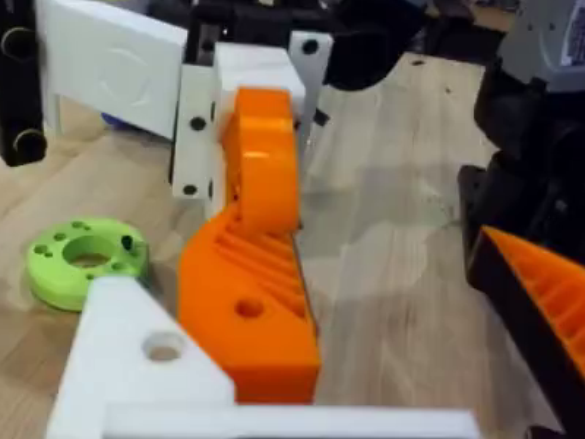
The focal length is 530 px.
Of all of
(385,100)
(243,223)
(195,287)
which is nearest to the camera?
(195,287)

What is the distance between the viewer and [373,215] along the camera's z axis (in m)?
0.515

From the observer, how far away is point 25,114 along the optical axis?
30.7 centimetres

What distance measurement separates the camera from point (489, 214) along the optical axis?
49.4 centimetres

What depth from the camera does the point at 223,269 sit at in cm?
16.4

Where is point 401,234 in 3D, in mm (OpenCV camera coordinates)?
(97, 14, 495)

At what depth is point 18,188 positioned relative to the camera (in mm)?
463

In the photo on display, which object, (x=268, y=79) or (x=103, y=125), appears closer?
(x=268, y=79)

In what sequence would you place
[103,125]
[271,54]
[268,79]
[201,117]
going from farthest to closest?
1. [103,125]
2. [201,117]
3. [271,54]
4. [268,79]

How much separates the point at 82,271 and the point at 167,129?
0.140 m

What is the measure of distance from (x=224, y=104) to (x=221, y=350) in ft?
0.327

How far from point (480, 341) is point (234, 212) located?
281mm

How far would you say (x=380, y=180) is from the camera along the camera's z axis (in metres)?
0.568

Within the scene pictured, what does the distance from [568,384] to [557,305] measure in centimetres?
3.0

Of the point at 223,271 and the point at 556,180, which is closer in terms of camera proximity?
the point at 223,271

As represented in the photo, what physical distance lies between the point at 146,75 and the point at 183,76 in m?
0.037

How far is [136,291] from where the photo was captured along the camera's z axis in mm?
146

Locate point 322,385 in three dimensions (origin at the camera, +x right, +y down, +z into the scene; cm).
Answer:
(1.9, 10.6, 34.7)

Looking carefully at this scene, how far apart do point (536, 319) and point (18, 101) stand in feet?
0.944

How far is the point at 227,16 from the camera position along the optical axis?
0.245 m

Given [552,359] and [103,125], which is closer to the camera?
[552,359]

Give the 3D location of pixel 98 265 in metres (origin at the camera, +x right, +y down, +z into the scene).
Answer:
(-0.148, 0.035, 0.394)

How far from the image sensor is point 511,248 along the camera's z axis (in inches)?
7.83
